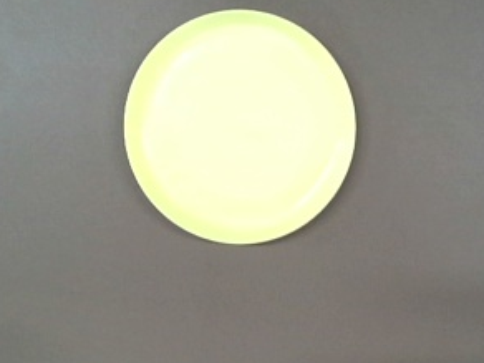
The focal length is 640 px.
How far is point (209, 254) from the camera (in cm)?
54.9
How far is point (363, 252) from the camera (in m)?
0.546
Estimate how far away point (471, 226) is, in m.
0.541
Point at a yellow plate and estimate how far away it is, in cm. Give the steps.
Location: (241, 126)
Edges: (240, 10), (240, 242)
Size in pixels = 242 − 10 = 232 px
Actual size ≈ 18.8 cm
Distance = focal length × actual size / size in pixels = 640 × 18.8 / 232 = 51.9 cm
